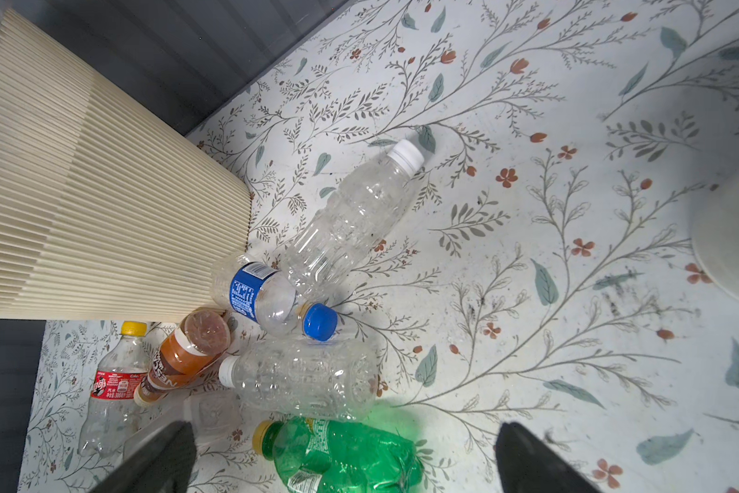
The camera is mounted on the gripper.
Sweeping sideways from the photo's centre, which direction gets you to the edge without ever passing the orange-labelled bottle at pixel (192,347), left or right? Right.
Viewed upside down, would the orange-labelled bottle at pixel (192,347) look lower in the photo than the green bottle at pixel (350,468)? Yes.
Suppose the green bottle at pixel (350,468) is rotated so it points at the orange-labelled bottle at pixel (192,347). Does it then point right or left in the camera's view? Left.
